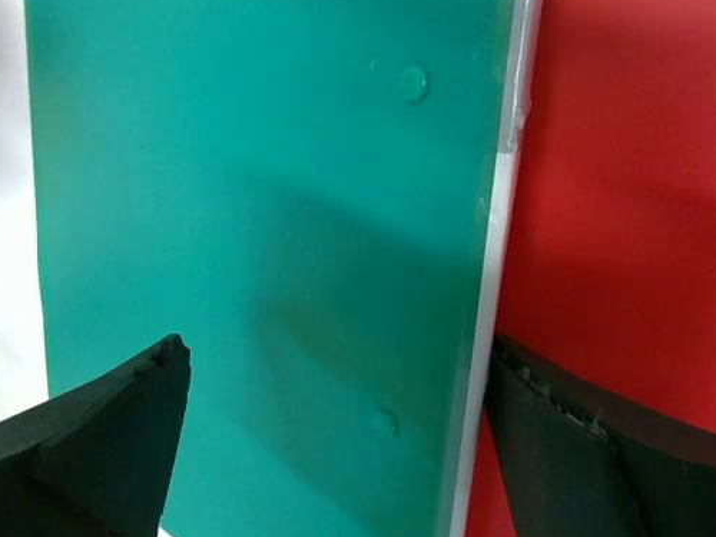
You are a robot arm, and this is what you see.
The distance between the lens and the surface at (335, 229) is 0.150 meters.
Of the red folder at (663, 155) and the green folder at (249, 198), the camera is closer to the red folder.
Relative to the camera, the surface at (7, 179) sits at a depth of 0.281 meters.
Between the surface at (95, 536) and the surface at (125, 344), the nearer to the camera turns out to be the surface at (95, 536).
